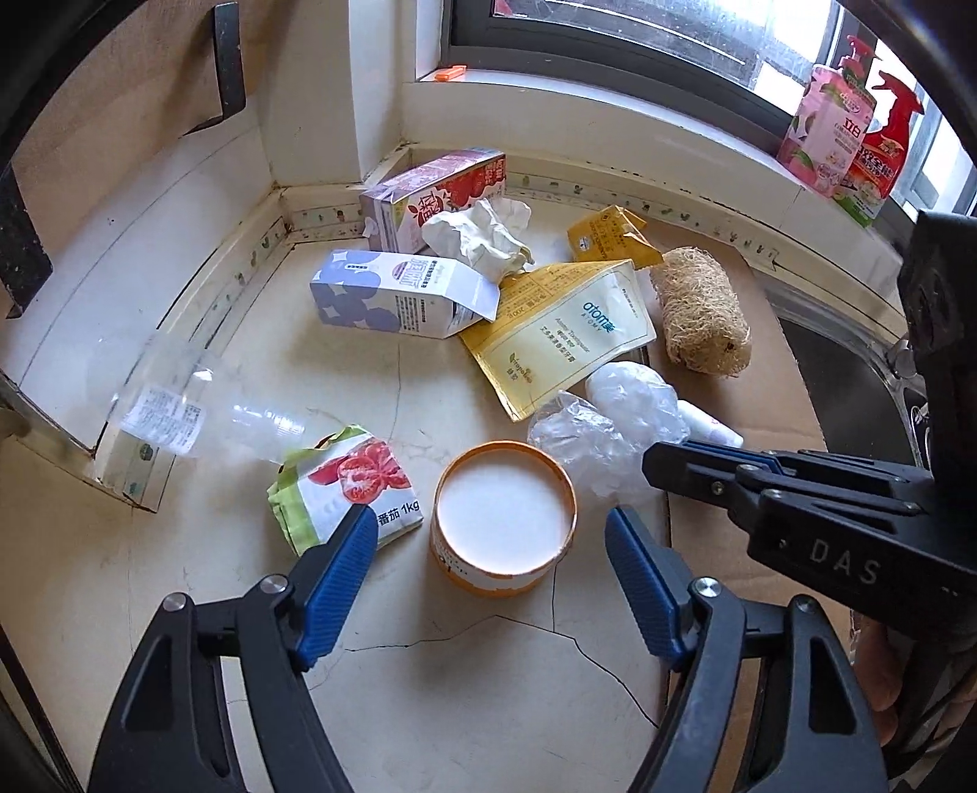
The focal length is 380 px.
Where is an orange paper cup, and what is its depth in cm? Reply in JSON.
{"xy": [503, 519], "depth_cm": 12.4}
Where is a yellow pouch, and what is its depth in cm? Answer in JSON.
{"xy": [562, 329], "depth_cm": 19.7}
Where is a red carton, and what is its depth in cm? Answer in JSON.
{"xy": [440, 195], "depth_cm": 24.4}
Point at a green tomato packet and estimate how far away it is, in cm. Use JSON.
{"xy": [344, 488], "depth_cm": 14.8}
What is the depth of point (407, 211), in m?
0.23
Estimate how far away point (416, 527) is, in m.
0.17
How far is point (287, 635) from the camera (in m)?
0.06
